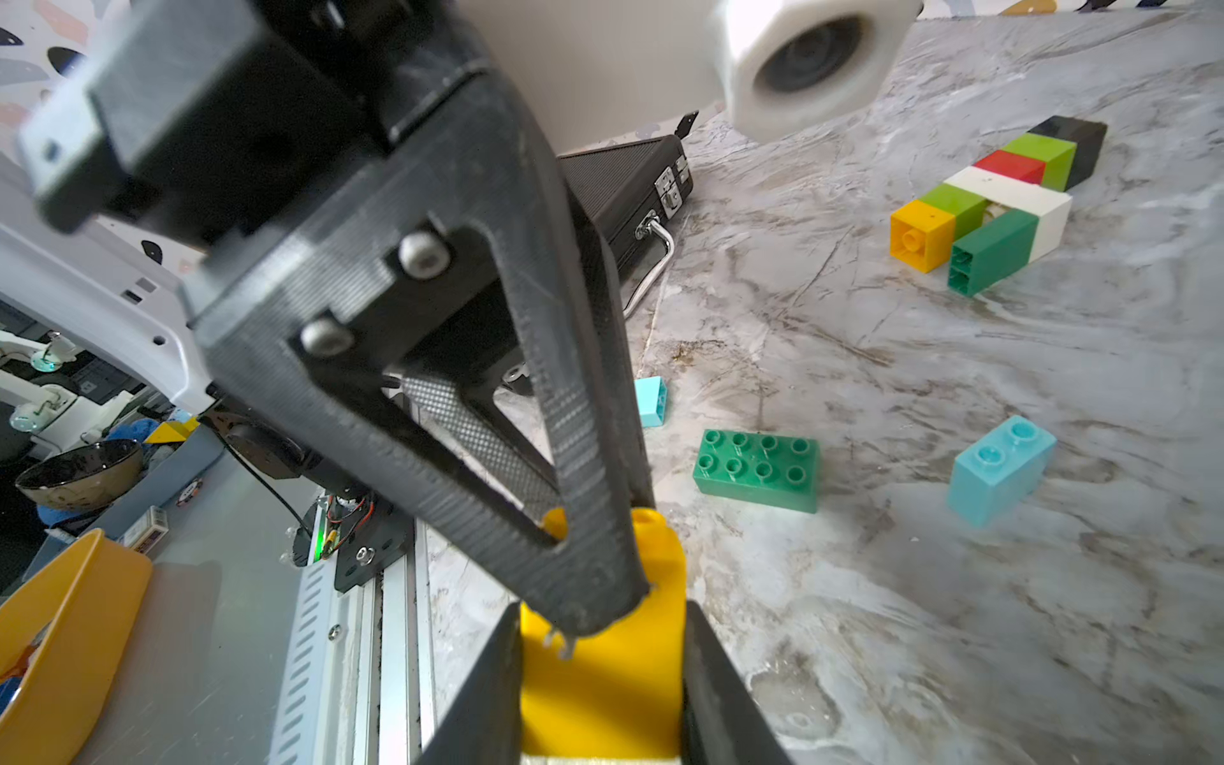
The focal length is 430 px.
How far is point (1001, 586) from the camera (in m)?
0.179
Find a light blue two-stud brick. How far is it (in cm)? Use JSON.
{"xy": [1003, 467], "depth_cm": 17.2}
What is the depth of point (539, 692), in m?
0.082
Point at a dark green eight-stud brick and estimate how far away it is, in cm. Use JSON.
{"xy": [759, 470], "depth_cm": 23.6}
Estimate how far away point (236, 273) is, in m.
0.069
